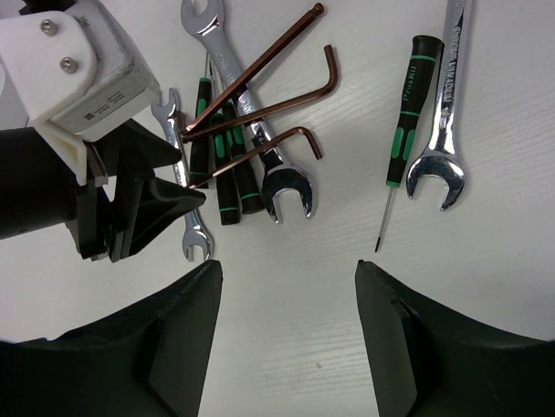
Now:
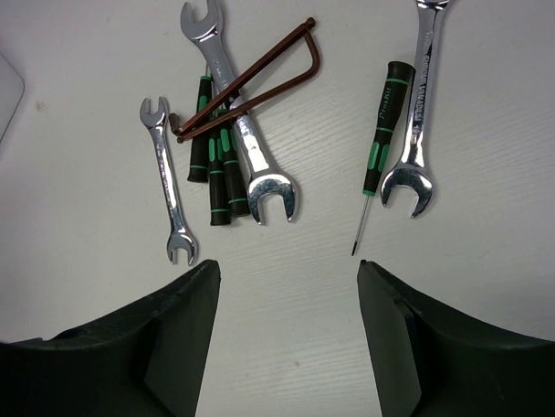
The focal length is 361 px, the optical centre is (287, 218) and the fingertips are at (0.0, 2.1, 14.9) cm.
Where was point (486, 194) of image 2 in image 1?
[528, 182]
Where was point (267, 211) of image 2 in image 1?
[283, 207]
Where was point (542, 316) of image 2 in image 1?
out of view
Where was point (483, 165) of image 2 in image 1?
[524, 149]
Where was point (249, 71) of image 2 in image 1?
[256, 64]
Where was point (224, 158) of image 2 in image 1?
[233, 154]
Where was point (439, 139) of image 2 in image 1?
[472, 121]
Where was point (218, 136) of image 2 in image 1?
[227, 131]
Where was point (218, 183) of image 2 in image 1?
[226, 181]
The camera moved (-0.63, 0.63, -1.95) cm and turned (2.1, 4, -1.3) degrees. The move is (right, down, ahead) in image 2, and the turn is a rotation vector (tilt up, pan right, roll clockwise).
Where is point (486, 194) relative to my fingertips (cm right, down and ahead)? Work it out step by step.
Match in image 1: (528, 182)
Lens distortion: small
Without the rotation = (528, 182) rotated by (-2.1, -4, 1.3) degrees = (493, 202)
Parallax in y = 202 - 194 = 8 px, too small to triangulate
Depth by eye ≈ 24.5 cm
Right of the camera ≈ 13.7 cm
Down from the camera ≈ -1.6 cm
From the fingertips = (right, down, depth) - fingertips = (13.7, -1.6, 24.5) - (0.0, 2.1, 14.9) = (13.7, -3.7, 9.6) cm
Between the fingers? no
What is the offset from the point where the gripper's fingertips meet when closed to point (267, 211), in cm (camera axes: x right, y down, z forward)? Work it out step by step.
Match in image 1: (283, 207)
Lens distortion: small
Without the rotation = (283, 207) rotated by (-2.1, -4, 1.3) degrees = (258, 220)
Parallax in x = 258 - 267 = -9 px, too small to triangulate
Depth by eye ≈ 31.2 cm
Right of the camera = (x - centre x) × depth / focal length = (267 - 287) × 31.2 / 361 = -1.7 cm
Down from the camera = (y - centre y) × depth / focal length = (211 - 218) × 31.2 / 361 = -0.6 cm
From the fingertips = (right, down, depth) - fingertips = (-1.7, -0.6, 31.2) - (0.0, 2.1, 14.9) = (-1.7, -2.7, 16.3) cm
Between the fingers? no
